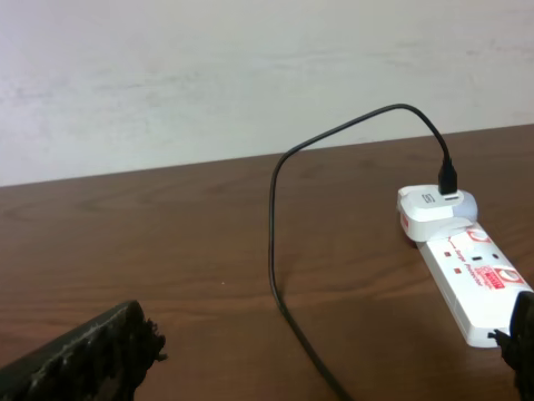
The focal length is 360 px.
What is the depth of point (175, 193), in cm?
53.4
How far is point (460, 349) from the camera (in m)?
0.267
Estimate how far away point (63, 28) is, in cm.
49.7
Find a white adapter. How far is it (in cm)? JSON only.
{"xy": [481, 282], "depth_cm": 29.0}
